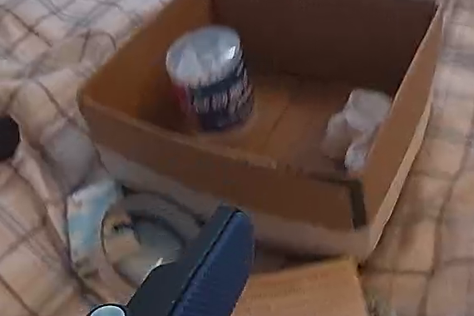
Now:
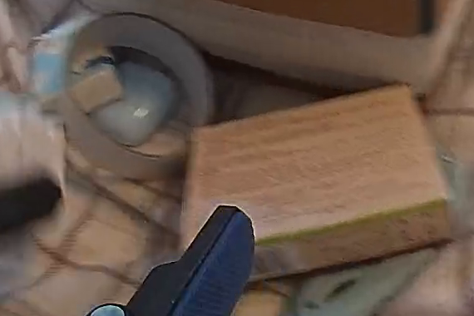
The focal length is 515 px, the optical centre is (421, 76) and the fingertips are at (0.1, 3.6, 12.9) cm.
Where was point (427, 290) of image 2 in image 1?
out of view
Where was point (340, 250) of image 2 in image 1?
out of view
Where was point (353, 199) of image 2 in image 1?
out of view
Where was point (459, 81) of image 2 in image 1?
[396, 246]
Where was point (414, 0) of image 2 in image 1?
[349, 211]
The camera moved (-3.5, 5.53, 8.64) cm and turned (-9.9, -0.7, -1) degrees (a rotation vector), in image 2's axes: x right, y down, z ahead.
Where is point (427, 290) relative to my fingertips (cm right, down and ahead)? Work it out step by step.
Match in image 1: out of view, so can't triangulate
Depth ≈ 18.6 cm
Right of the camera ≈ 0.2 cm
Down from the camera ≈ 8.2 cm
From the fingertips = (right, down, depth) − fingertips = (0.2, 8.2, 18.6) − (0.1, 3.6, 12.9) = (0.1, 4.6, 5.7) cm
Would the fingertips close on that exact spot? no
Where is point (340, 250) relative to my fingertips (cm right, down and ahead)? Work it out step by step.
Match in image 1: out of view, so can't triangulate
Depth ≈ 18.6 cm
Right of the camera ≈ -3.1 cm
Down from the camera ≈ 6.6 cm
From the fingertips = (right, down, depth) − fingertips = (-3.1, 6.6, 18.6) − (0.1, 3.6, 12.9) = (-3.2, 3.0, 5.7) cm
Would the fingertips close on that exact spot? no
